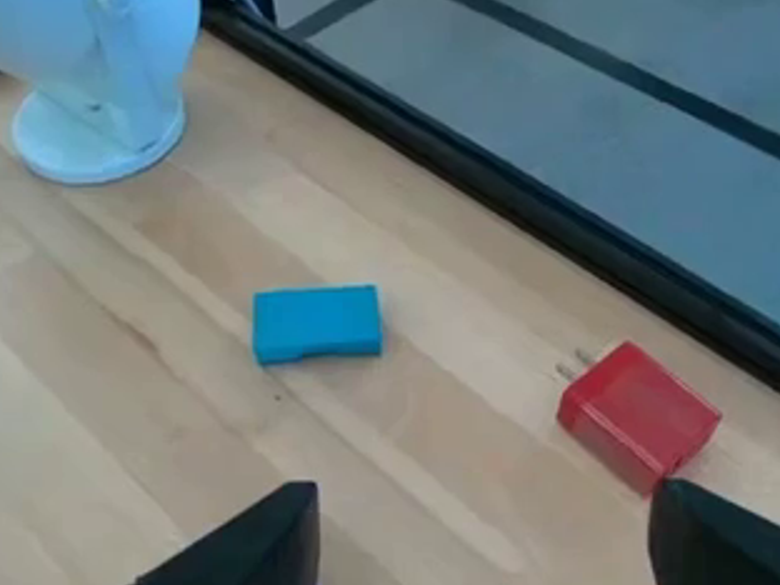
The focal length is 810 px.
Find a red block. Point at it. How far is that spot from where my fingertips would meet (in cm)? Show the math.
Where the fingertips would meet: pixel (497, 514), depth ≈ 10.9 cm
Red block: pixel (636, 416), depth ≈ 35.5 cm
Forward = object depth − fingertip depth = 35.5 − 10.9 = 24.6 cm
Right of the fingertips ≈ 8.5 cm
Down from the fingertips ≈ -0.1 cm
Distance = √(forward² + right² + down²) = √(24.6² + 8.5² + (-0.1)²) = 26.0 cm
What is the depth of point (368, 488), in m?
0.36
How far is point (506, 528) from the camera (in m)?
0.35
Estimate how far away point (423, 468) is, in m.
0.37
